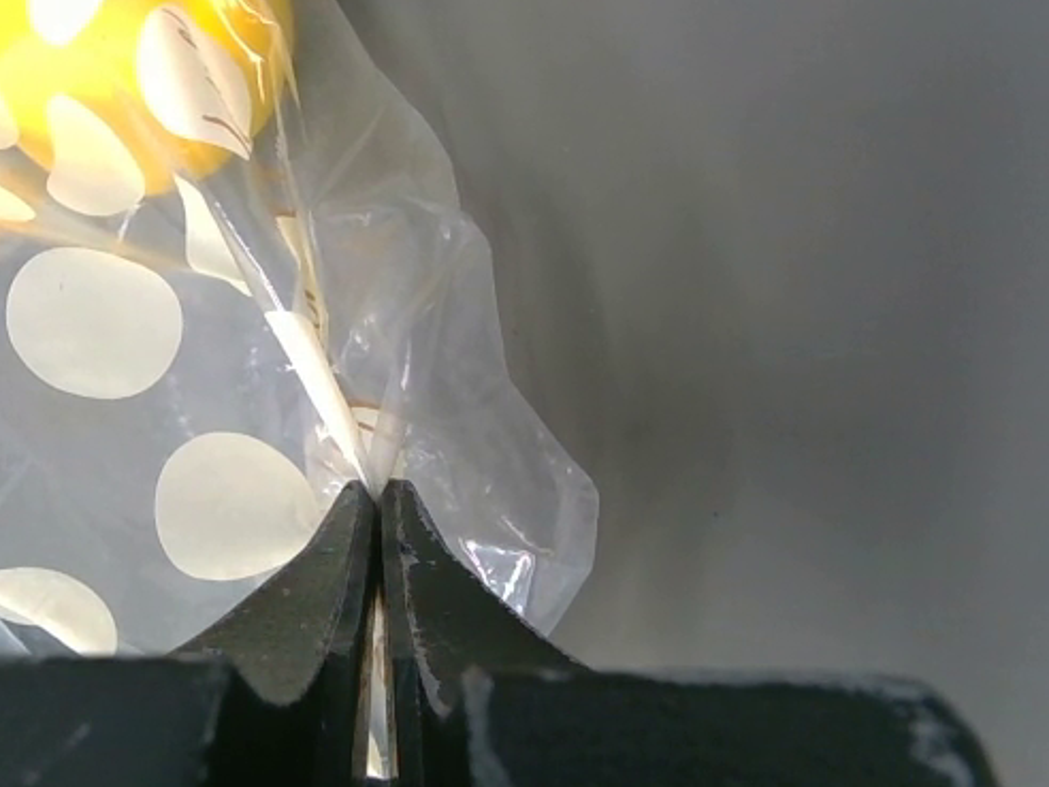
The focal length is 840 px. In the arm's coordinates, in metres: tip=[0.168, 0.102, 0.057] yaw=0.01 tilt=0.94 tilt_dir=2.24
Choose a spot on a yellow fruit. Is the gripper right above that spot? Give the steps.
Yellow fruit: pixel (137, 5)
Going straight down, the gripper lands at: (469, 460)
Gap right in the picture ≈ -0.063 m
Gap up in the picture ≈ 0.090 m
Picture right, in the arm's axes = (cos(yaw), sin(yaw)) = (cos(0.01), sin(0.01)) = (1.000, 0.010)
Picture up, in the arm's axes = (-sin(yaw), cos(yaw)) = (-0.010, 1.000)
Move = gap right × picture right + gap up × picture up = -0.063 × (1.000, 0.010) + 0.090 × (-0.010, 1.000) = (-0.064, 0.089) m
Goal = tip + move = (0.168, 0.102) + (-0.064, 0.089) = (0.104, 0.191) m
Length of the move = √((-0.064)² + 0.089²) = 0.110 m
Lined up (within 0.02 m)? 0.110 ≥ 0.02, so no
